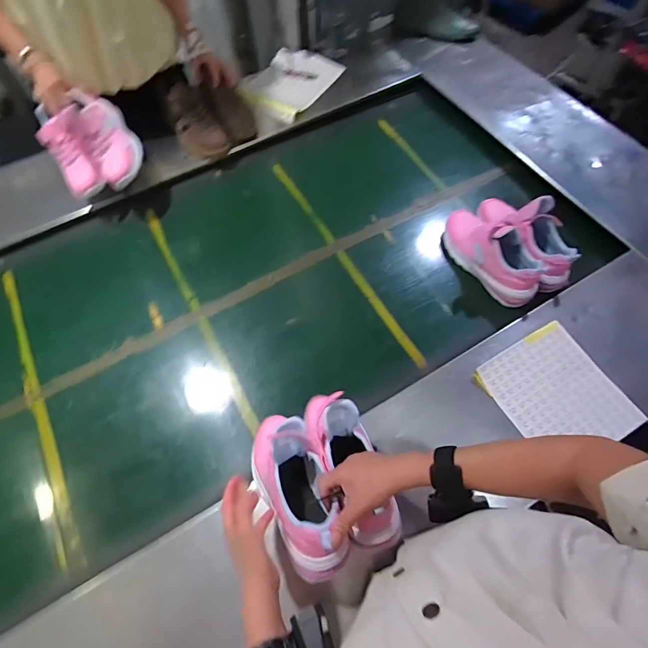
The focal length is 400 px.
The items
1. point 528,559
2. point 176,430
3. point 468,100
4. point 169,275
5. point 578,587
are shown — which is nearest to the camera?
point 578,587

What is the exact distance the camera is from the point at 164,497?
695mm

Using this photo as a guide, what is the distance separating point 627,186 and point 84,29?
121.0cm

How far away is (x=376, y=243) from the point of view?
924 millimetres

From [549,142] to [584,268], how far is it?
1.041 feet

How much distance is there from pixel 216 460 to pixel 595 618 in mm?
619

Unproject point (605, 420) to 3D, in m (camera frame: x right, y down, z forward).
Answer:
(0.487, 0.166, 0.685)

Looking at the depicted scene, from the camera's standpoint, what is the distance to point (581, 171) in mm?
904

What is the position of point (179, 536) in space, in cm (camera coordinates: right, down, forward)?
(-24.9, 36.8, 68.5)

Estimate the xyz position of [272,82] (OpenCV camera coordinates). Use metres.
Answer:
(-0.146, -0.691, 1.134)

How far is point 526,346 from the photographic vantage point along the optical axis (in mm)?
744

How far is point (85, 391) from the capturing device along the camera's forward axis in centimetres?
75.8

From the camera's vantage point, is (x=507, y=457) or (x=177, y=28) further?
(x=177, y=28)

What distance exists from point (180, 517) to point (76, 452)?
223 millimetres

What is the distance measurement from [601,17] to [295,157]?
1546 millimetres

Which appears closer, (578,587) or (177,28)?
(578,587)

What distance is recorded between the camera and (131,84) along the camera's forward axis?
92.9 cm

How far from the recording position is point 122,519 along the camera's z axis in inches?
26.51

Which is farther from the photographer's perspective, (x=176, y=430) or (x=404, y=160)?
(x=404, y=160)

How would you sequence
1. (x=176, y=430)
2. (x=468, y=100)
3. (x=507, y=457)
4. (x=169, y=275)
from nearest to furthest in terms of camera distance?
1. (x=507, y=457)
2. (x=176, y=430)
3. (x=169, y=275)
4. (x=468, y=100)

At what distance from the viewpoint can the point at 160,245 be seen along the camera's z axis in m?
0.917

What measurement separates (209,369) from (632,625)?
70.0cm

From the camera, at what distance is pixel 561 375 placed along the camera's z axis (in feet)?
2.375
